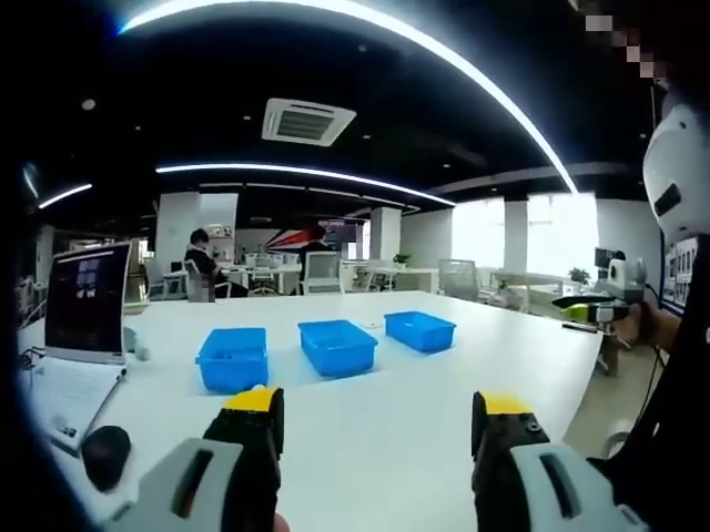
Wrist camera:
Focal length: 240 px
Input: What's the camera's distance to the surface at (366, 166)? Answer in a sentence.
Output: The camera is 3.59 m from the surface at (366, 166).
Input: The surface at (292, 126) or the surface at (394, 279): which one is nearer the camera? Answer in a sentence.
Output: The surface at (292, 126) is nearer the lens.
Input: which one closer to camera, the surface at (457, 276) or the surface at (327, 251)? Answer in a sentence.
Output: The closer one is the surface at (457, 276).
